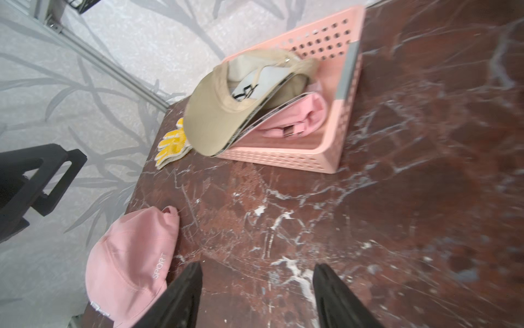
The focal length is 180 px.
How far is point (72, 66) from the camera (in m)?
0.59
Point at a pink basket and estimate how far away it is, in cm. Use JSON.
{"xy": [326, 40], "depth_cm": 30.2}
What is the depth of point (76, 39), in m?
0.58
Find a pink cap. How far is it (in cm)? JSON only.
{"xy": [131, 254], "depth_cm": 33.2}
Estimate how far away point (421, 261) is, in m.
0.18
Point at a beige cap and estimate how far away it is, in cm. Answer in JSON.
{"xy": [217, 116], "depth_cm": 30.6}
